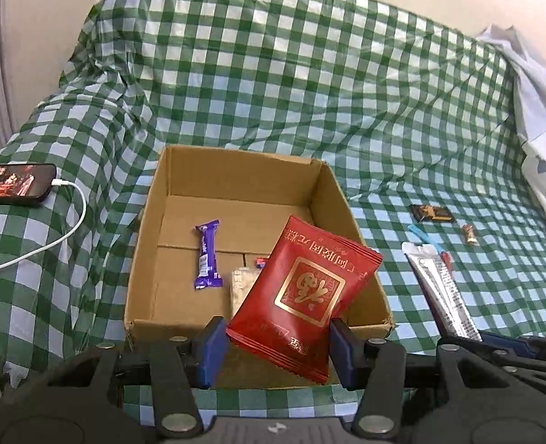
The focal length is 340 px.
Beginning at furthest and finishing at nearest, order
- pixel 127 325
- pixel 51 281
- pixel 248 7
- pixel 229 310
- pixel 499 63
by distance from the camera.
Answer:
pixel 499 63 > pixel 248 7 > pixel 229 310 > pixel 51 281 > pixel 127 325

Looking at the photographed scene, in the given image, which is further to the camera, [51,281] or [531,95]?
[531,95]

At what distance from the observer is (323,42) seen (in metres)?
0.721

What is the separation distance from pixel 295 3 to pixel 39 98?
817 mm

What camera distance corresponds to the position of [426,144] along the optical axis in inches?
32.43

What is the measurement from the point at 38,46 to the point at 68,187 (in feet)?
2.386

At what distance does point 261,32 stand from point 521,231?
88.4 cm

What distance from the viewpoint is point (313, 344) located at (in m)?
0.141

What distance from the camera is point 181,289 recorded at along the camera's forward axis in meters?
0.440

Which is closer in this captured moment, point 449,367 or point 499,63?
point 449,367

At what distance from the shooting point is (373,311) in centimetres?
37.4

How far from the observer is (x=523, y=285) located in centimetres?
60.8

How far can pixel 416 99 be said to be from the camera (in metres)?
0.768

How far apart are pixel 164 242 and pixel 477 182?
91.5 cm

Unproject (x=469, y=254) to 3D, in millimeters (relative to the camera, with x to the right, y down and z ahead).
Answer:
(444, 67, 661)

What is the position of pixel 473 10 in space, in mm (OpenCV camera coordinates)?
(660, -722, 804)

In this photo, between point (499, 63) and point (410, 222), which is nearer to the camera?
point (410, 222)

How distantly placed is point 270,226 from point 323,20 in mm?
527

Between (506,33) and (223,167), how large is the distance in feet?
3.498

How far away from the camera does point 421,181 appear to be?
83.6 cm

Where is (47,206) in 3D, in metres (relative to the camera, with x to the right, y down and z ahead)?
(-0.286, -0.024, 0.355)

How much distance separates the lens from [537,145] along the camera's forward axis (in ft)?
2.707

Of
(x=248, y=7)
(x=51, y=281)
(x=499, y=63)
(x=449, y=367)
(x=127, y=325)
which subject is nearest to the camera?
(x=449, y=367)
